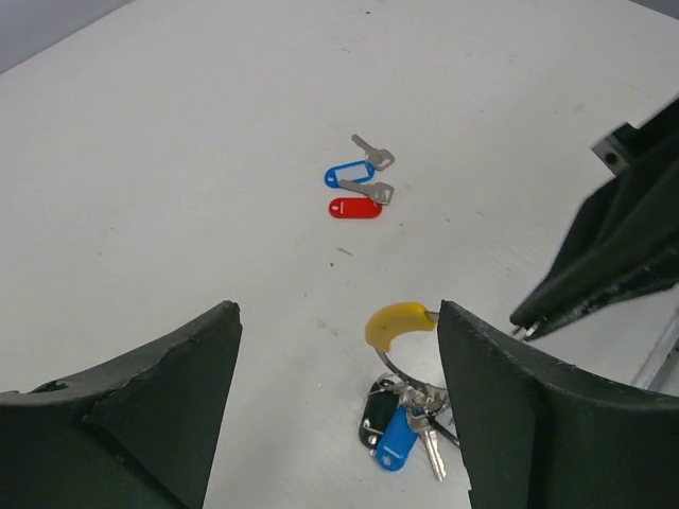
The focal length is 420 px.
If this picture were rotated 90 degrees counterclockwise, which of the blue tag seen at [397, 442] or the red tag seen at [343, 207] would be further left? -> the red tag
Which of the red tag seen at [343, 207] or the blue tag seen at [397, 442] would a wiper moving upward from the image's bottom border reach sooner? -> the blue tag
